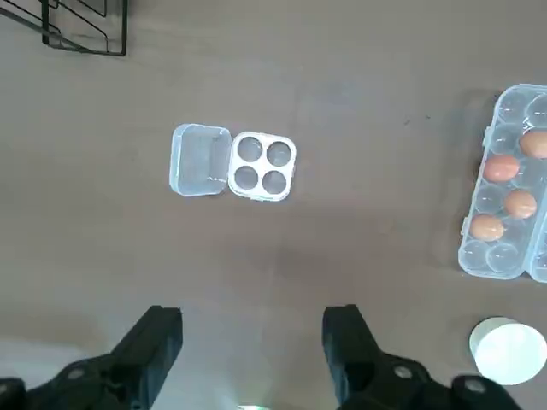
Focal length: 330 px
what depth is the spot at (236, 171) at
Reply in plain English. It's roughly 53.8 centimetres from the lens.
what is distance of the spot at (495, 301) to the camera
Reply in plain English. 59.2 centimetres from the camera.
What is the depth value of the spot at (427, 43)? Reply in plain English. Close to 50.9 centimetres.
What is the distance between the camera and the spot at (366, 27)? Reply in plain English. 50.8 centimetres.
